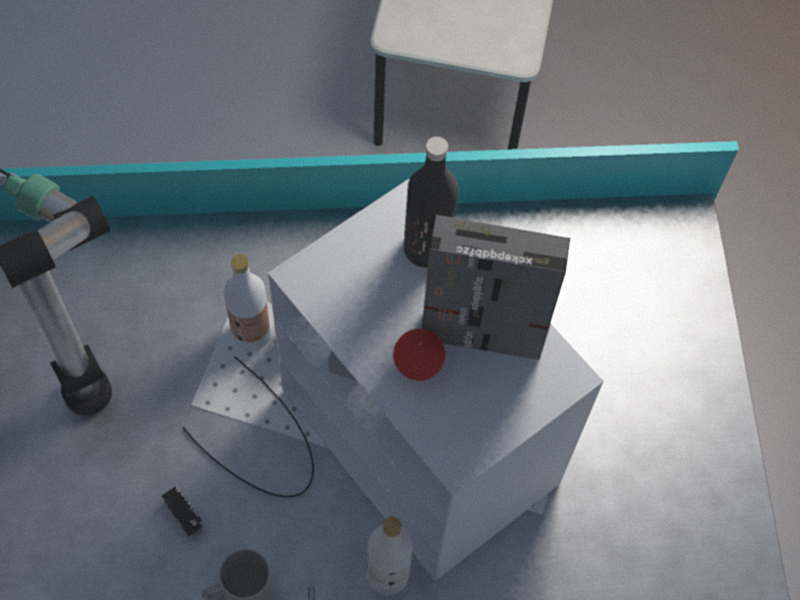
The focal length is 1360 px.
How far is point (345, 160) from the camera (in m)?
2.645
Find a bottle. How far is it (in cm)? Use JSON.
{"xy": [389, 557], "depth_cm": 225.7}
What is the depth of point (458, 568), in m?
2.467
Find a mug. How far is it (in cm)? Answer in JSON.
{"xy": [243, 577], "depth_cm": 244.3}
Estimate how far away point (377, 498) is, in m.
2.512
